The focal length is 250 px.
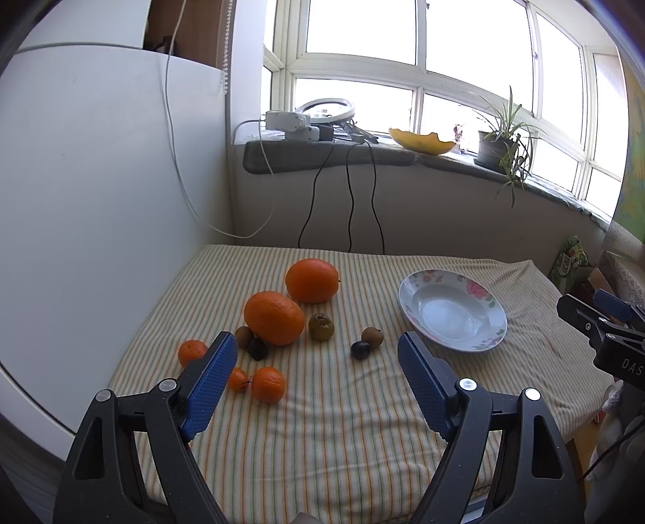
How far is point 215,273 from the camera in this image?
411mm

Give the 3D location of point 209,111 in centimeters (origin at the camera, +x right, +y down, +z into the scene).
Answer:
(-23.4, -33.9, 41.8)

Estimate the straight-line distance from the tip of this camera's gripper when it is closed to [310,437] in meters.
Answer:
0.140

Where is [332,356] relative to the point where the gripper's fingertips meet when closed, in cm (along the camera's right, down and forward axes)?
(1.8, 6.9, 15.0)

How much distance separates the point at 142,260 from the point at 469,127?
5.228ft

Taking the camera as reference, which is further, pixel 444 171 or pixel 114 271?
pixel 444 171

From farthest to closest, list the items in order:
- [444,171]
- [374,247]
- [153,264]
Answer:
1. [374,247]
2. [444,171]
3. [153,264]

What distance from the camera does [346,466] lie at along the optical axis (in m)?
0.169

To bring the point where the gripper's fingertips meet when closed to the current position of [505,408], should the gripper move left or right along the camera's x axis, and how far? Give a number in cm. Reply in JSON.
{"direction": "right", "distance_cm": 6.2}

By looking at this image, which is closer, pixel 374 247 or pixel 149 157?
pixel 149 157

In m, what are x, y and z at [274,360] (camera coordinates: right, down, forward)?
(-0.051, 0.108, 0.272)

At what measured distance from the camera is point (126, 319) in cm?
26.2

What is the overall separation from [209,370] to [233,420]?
0.566ft

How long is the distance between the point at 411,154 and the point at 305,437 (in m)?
0.600

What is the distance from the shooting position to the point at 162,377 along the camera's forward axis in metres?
0.230

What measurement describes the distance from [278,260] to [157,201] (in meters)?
0.240

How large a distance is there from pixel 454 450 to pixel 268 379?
0.202 m

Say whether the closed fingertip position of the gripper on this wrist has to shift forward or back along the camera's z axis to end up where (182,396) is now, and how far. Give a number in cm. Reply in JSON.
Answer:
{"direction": "back", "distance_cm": 6.6}

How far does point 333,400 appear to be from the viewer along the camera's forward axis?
231 mm

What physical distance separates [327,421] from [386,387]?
0.251 feet

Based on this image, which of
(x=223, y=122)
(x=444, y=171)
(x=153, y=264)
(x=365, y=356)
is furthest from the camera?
(x=444, y=171)

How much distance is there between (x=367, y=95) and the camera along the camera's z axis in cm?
107.8

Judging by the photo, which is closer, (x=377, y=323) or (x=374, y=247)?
(x=377, y=323)

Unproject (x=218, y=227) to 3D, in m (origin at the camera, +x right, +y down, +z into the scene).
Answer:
(-0.242, -0.099, 0.561)

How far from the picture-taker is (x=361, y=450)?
0.604ft

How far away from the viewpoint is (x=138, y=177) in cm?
26.3

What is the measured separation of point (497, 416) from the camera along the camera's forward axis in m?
0.053
